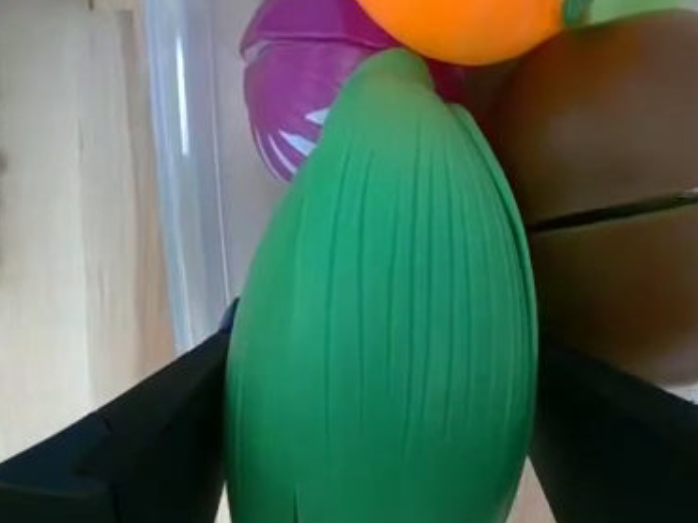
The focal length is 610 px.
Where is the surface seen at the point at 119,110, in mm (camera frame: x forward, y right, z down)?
(175, -68, -45)

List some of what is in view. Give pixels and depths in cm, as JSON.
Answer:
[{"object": "ribbed green pod", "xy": [375, 322], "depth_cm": 7.6}]

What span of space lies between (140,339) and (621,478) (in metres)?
0.155

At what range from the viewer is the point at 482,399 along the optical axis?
7.7 centimetres

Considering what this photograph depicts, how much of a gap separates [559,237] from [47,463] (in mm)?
78

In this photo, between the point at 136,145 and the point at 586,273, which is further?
the point at 136,145

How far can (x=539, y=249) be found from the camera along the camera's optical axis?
101mm

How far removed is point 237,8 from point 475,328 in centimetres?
12.7

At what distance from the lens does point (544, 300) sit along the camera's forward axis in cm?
10.4

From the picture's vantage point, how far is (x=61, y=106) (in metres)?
0.175

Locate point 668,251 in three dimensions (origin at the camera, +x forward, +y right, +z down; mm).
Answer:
(93, 47, -2)

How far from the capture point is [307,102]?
0.419ft

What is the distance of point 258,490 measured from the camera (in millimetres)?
79

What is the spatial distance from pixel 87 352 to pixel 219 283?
52 millimetres

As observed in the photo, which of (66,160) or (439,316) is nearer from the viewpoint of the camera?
(439,316)

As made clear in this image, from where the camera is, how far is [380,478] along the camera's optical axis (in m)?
0.075

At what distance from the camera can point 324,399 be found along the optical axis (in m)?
0.076
